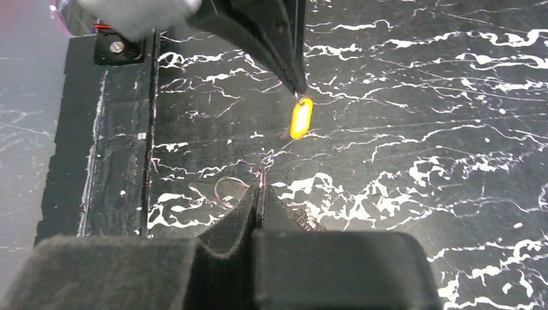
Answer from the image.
<question>Calculate the distance from the point at x=521, y=256 to the point at x=176, y=102. Answer in m.</question>
<answer>approx. 0.437 metres</answer>
<question>Tell me how far into the scene the point at x=521, y=256 sits, measured from the camera. Answer in m.</question>
<answer>approx. 0.295 metres</answer>
<question>Find the depth of the point at x=314, y=274. Answer in m.</question>
<answer>approx. 0.031 metres</answer>
<question>The point at x=208, y=26 — depth? Answer in m.</question>
<answer>approx. 0.165 metres</answer>
<question>What's the depth to the point at x=176, y=102? Answer in m.</question>
<answer>approx. 0.370 metres</answer>
<question>How far apart, point to point, are the point at x=314, y=274 and the point at x=210, y=96? Answer in m.</question>
<answer>approx. 0.365 metres</answer>
